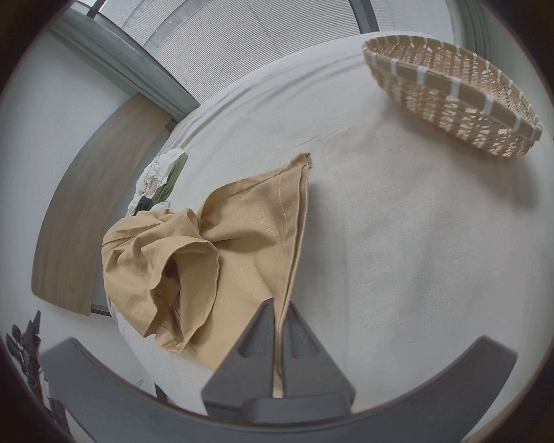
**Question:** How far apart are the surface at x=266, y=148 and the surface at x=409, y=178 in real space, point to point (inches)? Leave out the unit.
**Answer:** 8.0

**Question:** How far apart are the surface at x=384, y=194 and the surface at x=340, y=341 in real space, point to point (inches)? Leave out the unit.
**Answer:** 5.2

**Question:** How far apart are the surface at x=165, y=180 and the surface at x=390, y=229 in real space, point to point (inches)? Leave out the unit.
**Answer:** 21.1

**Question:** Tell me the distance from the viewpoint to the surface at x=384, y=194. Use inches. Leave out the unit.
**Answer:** 4.6

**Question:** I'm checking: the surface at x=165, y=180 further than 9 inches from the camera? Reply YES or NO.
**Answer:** YES

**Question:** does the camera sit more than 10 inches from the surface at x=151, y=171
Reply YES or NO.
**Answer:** YES

